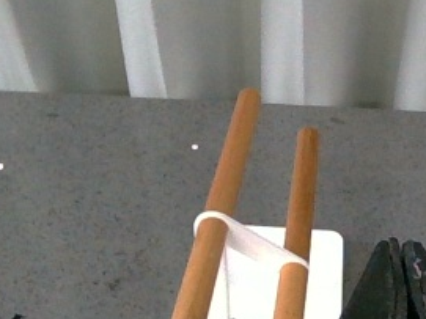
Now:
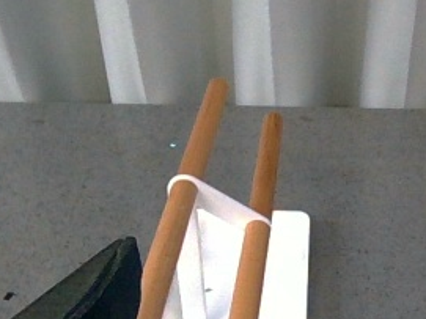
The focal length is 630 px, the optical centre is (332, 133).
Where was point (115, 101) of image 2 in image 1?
[133, 94]
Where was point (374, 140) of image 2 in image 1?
[411, 148]
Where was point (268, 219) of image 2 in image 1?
[305, 260]
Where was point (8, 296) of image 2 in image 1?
[15, 318]
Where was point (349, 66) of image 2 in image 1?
[385, 65]
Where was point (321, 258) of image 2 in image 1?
[355, 285]
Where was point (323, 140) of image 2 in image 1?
[355, 146]
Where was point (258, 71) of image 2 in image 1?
[287, 68]
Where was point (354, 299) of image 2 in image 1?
out of view
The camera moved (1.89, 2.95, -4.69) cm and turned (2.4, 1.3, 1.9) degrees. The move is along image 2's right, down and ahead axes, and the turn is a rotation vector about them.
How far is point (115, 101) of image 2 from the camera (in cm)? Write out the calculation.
Same point in image 1: (133, 94)
Lens distortion: small
Corrected for the turn = (133, 94) rotated by (-2.4, -1.3, -1.9) degrees = (117, 127)
Parallax in y = 127 − 101 = 26 px
Pixels from centre = 127 − 133 = -6 px
Depth = (focal length × move down − pixels from centre × move ahead) ÷ parallax = (630 × 2.95 − (-6) × (-4.69)) ÷ 26 = (1858.5 − 28.14) ÷ 26 = 1830.36 ÷ 26 = 70.4 cm
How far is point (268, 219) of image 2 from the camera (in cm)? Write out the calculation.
Same point in image 1: (305, 260)
Lens distortion: small
Corrected for the turn = (305, 260) rotated by (-2.4, -1.3, -1.9) degrees = (295, 289)
Parallax in y = 289 − 219 = 70 px
Pixels from centre = 289 − 133 = 156 px
Depth = (focal length × move down − pixels from centre × move ahead) ÷ parallax = (630 × 2.95 − 156 × (-4.69)) ÷ 70 = (1858.5 − (-731.64)) ÷ 70 = 2590.14 ÷ 70 = 37.0 cm
